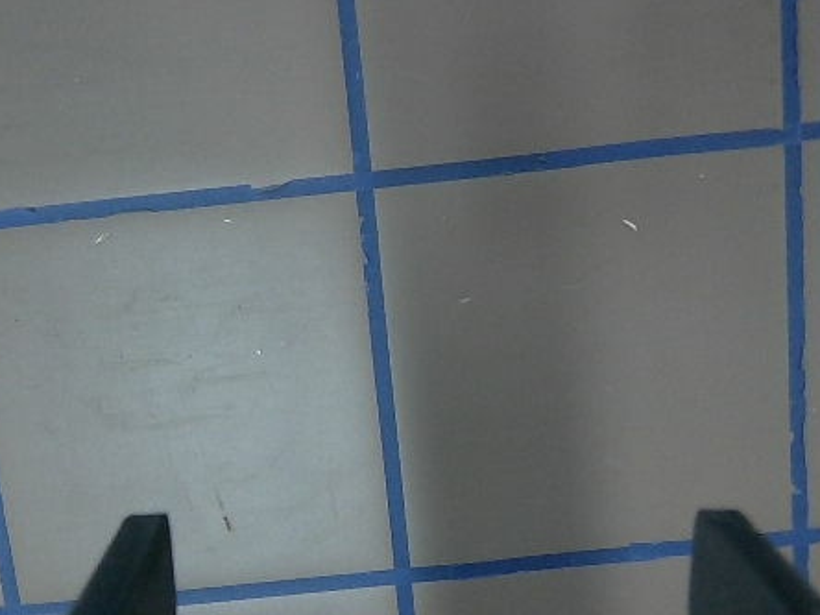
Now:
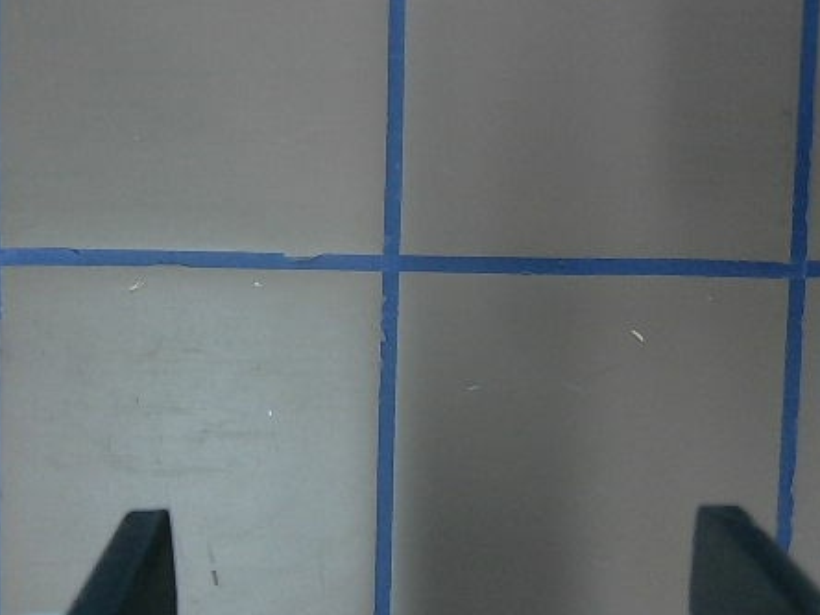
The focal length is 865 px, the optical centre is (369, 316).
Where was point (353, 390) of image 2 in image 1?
[342, 318]
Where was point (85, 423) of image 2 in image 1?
[72, 386]
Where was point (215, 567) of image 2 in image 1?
[225, 513]
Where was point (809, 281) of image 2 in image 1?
[805, 145]
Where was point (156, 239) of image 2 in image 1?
[114, 186]
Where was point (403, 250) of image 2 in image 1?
[375, 165]
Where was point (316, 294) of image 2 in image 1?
[290, 223]
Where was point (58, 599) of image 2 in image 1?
[72, 566]
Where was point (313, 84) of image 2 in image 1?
out of view
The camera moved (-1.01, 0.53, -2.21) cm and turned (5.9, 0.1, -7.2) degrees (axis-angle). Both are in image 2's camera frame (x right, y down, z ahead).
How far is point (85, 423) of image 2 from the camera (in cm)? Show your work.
Match in image 1: (72, 386)
Lens distortion: small
Without the rotation = (72, 386) rotated by (-5.9, -0.1, 7.2) degrees = (55, 438)
Disparity in x = 55 - 85 = -30 px
Pixels from centre = 55 - 369 = -314 px
Depth = (focal length * move right - pixels from centre * move ahead) / disparity = (865 * (-1.01) - (-314) * (-2.21)) / (-30) = (-873.65 - 693.94) / (-30) = -1567.59 / (-30) = 52.3 cm
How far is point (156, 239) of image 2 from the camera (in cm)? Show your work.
Match in image 1: (114, 186)
Lens distortion: small
Without the rotation = (114, 186) rotated by (-5.9, -0.1, 7.2) degrees = (128, 245)
Disparity in x = 128 - 156 = -28 px
Pixels from centre = 128 - 369 = -241 px
Depth = (focal length * move right - pixels from centre * move ahead) / disparity = (865 * (-1.01) - (-241) * (-2.21)) / (-28) = (-873.65 - 532.61) / (-28) = -1406.26 / (-28) = 50.2 cm
